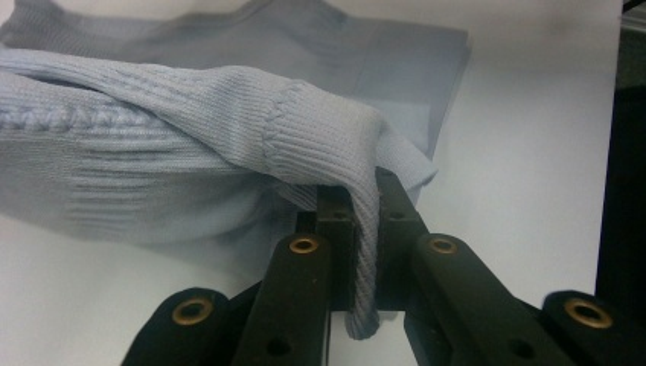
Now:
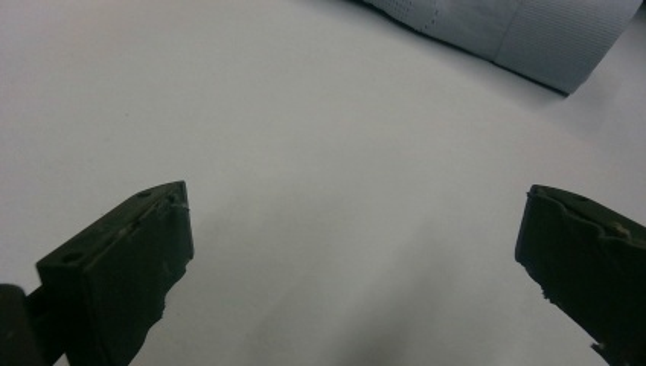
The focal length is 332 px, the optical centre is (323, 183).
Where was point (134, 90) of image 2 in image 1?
out of view
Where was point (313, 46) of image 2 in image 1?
[109, 246]
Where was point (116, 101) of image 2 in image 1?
out of view
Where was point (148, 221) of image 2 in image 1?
on the gripper
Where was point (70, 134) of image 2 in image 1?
out of view
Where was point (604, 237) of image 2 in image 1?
on the gripper
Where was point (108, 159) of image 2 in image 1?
out of view
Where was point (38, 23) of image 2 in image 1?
out of view
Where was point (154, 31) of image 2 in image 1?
out of view
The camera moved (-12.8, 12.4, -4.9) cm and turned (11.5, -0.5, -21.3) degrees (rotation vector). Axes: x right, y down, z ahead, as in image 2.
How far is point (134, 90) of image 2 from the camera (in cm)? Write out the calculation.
Same point in image 1: out of view, so can't triangulate
Estimated depth: about 20.0 cm
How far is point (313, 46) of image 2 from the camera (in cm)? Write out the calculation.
Same point in image 1: (109, 246)
Lens distortion: small
Without the rotation = (109, 246) rotated by (-11.5, 0.5, 21.3) degrees = (85, 230)
Parallax in x = 85 - 313 = -228 px
Pixels from centre = 85 - 323 = -238 px
Depth = (focal length * move right - pixels from centre * move ahead) / parallax = (332 * (-12.8) - (-238) * (-4.9)) / (-228) = (-4249.6 - 1166.2) / (-228) = -5415.8 / (-228) = 23.8 cm
